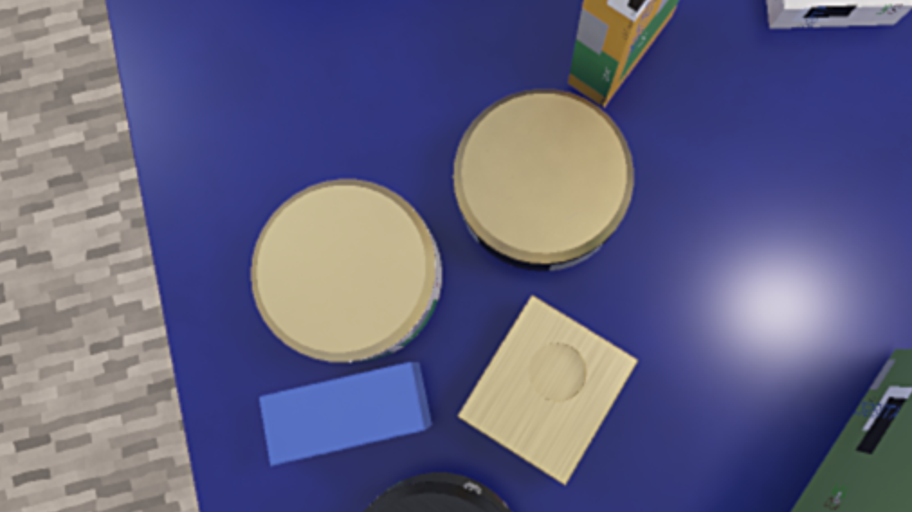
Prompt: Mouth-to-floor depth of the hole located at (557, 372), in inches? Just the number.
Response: 0.2

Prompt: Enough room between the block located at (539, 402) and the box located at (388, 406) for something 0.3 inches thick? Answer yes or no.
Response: yes

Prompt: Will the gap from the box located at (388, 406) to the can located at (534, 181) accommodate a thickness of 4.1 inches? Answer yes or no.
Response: no

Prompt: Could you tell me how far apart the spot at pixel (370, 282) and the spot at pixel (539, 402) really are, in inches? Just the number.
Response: 3.7

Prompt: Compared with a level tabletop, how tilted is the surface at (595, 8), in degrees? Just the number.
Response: 90

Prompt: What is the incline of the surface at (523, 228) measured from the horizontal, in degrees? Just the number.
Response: 0

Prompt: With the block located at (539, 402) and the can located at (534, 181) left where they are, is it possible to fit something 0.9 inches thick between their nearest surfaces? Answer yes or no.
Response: no

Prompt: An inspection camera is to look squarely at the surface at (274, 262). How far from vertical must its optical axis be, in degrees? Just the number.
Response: 0

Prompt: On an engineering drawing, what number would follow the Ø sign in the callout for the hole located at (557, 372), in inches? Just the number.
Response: 1.0

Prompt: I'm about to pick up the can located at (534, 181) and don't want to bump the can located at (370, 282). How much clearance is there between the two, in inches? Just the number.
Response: 0.7

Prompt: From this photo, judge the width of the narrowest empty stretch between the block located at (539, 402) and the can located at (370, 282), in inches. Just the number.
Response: 1.5

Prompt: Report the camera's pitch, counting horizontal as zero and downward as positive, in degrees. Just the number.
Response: 79

